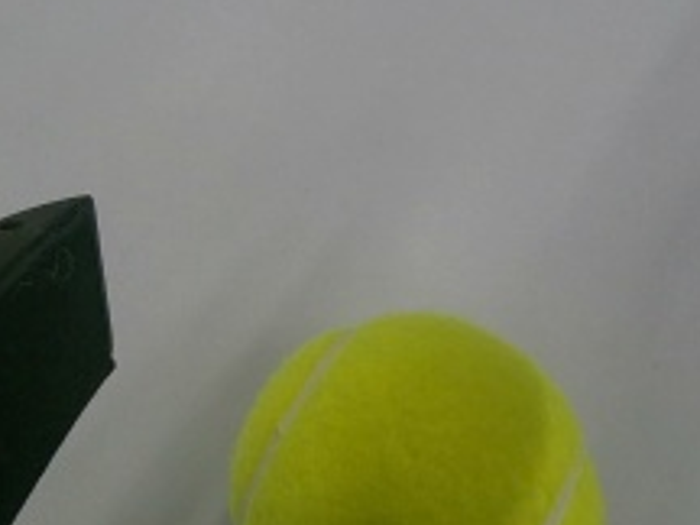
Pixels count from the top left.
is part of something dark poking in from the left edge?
yes, it is

Distance of the point at x=565, y=37 from the lens (centimeters)? Digits only.
22.6

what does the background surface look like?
it's a plain, light grey surface with some soft shadows.

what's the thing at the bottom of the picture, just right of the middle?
a yellow-green tennis ball

Tell me the distance from the viewpoint to the tennis ball @ x=419, y=465. (in centimeters) Digits only.
10.4

The point at x=484, y=364 — depth (centimeters)? Digits only.
11.7

